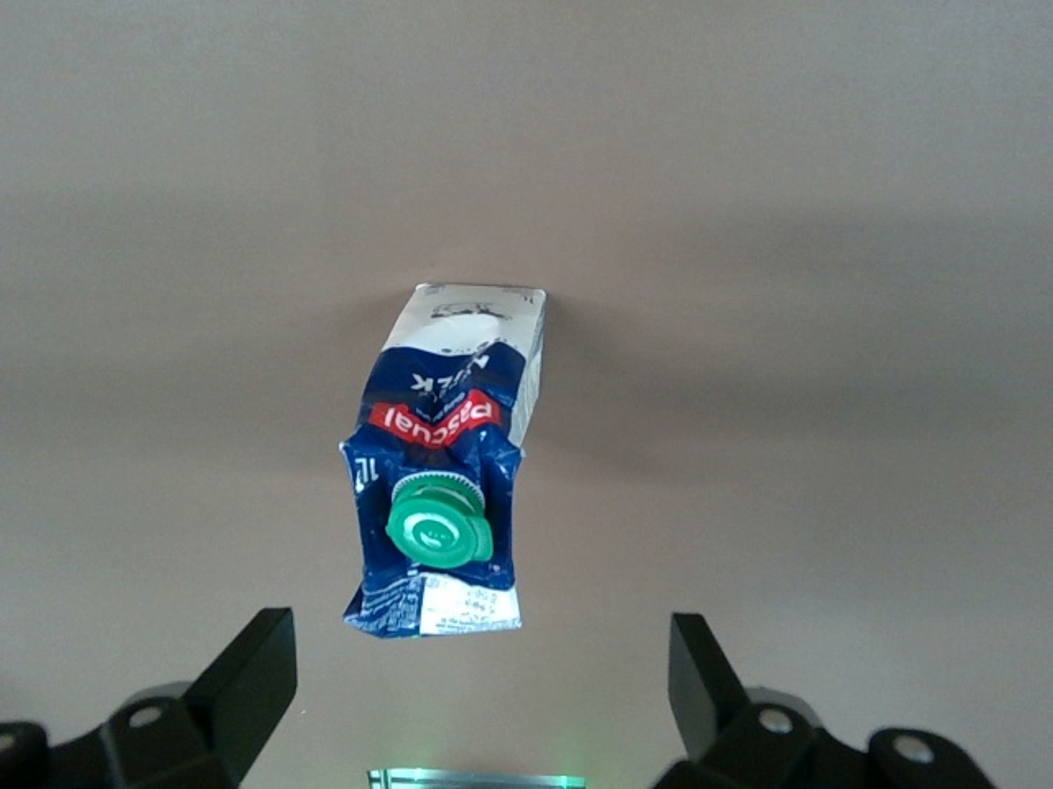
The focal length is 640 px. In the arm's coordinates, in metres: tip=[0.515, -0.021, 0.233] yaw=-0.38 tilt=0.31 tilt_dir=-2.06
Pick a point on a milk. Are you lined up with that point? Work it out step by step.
Milk: at (441, 495)
Going straight down, the gripper lands at: (500, 515)
Error right in the image ≈ -0.017 m
Error up in the image ≈ 0.011 m
Image right, in the arm's axes = (cos(yaw), sin(yaw)) = (cos(-0.38), sin(-0.38)) = (0.929, -0.371)
Image up, in the arm's axes = (-sin(yaw), cos(yaw)) = (0.371, 0.929)
Move = error right × image right + error up × image up = -0.017 × (0.929, -0.371) + 0.011 × (0.371, 0.929) = (-0.012, 0.017) m
New position = tip + move = (0.515, -0.021) + (-0.012, 0.017) = (0.503, -0.004) m
Length of the move = √((-0.012)² + 0.017²) = 0.021 m
Lined up (within 0.02 m)? 0.021 ≥ 0.02, so no
